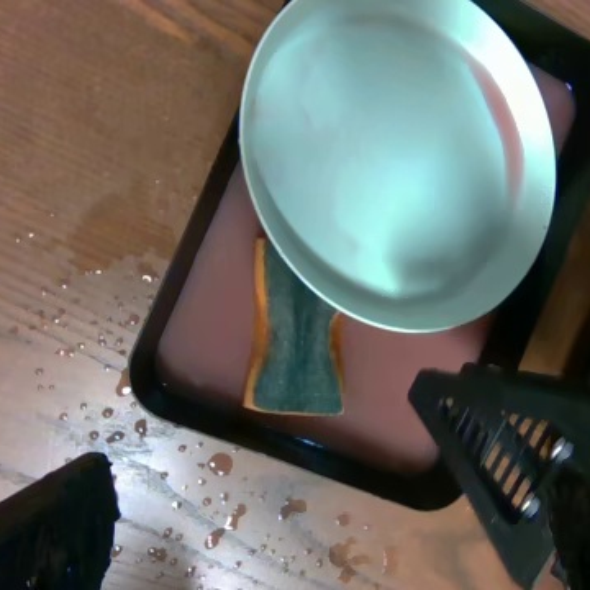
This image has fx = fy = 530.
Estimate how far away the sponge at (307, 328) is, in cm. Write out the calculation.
Physical size ≈ 4.7 cm
Endpoints: (254, 324), (339, 331)
Size in the image = √((339 − 254)² + (331 − 324)²) = 85 px
Distance = focal length × physical size ÷ size in the image = 530 × 4.7 ÷ 85 = 29.3 cm
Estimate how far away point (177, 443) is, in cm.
29.5
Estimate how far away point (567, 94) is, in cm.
32.6
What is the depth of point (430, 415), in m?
0.214
